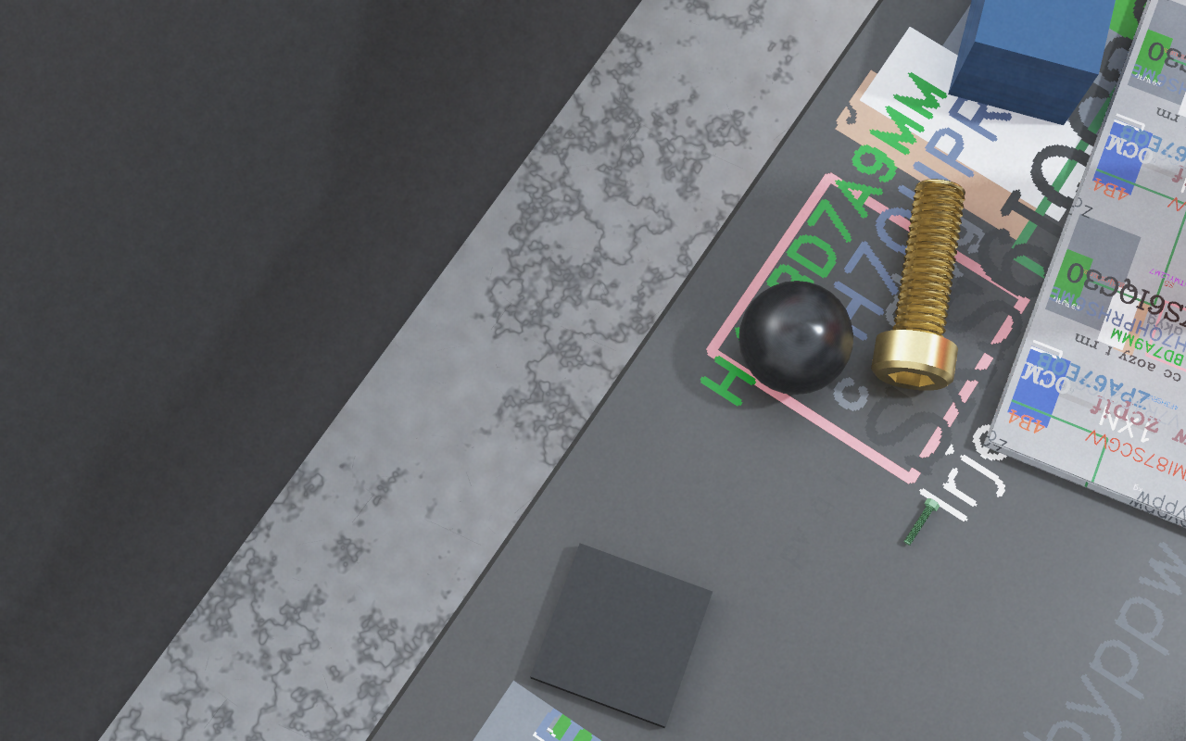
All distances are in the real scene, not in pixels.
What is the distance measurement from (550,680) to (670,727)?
0.05 m

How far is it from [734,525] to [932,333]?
0.338ft

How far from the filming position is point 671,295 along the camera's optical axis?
1.51 meters

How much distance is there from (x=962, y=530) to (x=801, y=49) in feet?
3.20

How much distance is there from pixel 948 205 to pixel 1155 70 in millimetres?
111

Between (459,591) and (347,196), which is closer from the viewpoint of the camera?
(347,196)

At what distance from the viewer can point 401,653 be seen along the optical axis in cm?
142.4

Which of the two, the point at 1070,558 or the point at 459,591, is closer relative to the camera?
the point at 1070,558

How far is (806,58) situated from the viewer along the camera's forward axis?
5.157ft

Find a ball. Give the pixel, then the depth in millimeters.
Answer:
[796, 337], 641 millimeters

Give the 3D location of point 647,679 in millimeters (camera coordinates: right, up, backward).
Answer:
(20, -112, -641)

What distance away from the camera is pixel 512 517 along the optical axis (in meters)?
1.46

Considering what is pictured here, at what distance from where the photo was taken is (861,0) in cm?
158.8

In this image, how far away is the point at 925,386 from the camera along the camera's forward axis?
2.200 ft

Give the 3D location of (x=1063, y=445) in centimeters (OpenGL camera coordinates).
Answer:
(17.7, -2.8, -66.5)

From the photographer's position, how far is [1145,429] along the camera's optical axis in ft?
2.19

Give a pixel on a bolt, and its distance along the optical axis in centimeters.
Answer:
(922,520), 66.3 centimeters

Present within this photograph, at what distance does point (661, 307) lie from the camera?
4.944 ft

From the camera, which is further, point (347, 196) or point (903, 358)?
point (347, 196)
